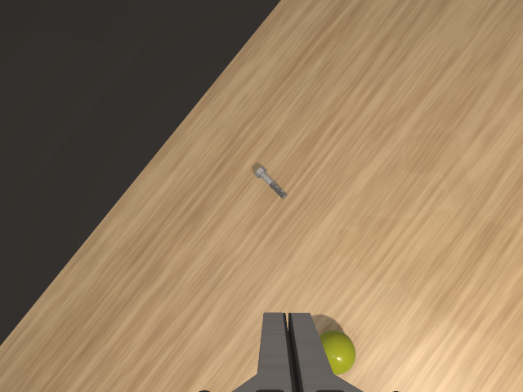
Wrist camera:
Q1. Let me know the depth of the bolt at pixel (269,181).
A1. Roughly 368 millimeters.

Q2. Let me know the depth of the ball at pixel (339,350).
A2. Roughly 297 millimeters.

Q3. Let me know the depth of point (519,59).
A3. Roughly 361 millimeters.

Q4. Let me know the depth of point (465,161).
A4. Roughly 349 millimeters.

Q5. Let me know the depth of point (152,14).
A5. Roughly 1340 millimeters.

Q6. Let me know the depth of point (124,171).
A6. Roughly 1218 millimeters.

